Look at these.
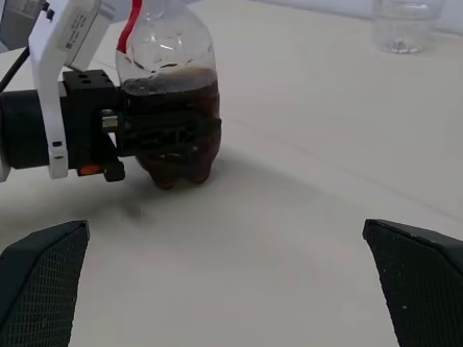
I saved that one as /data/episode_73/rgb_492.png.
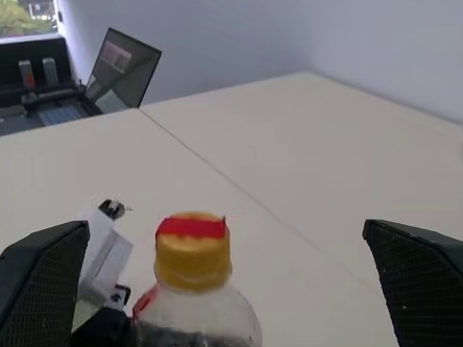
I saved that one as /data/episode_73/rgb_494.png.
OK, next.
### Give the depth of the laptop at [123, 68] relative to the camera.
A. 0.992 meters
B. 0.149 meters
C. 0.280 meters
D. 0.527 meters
A.

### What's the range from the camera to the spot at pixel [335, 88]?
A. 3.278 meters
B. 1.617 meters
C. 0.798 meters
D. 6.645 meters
C.

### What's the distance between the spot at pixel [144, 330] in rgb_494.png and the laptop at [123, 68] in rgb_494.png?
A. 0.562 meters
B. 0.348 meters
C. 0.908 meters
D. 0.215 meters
C.

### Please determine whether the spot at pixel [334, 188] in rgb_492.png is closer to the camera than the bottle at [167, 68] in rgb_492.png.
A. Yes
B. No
B.

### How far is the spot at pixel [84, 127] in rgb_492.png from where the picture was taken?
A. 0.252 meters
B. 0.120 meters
A.

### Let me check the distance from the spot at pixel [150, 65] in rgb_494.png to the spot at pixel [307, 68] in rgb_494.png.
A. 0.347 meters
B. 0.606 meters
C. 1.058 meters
A.

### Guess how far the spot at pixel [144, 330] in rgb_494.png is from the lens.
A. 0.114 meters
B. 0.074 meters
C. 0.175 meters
C.

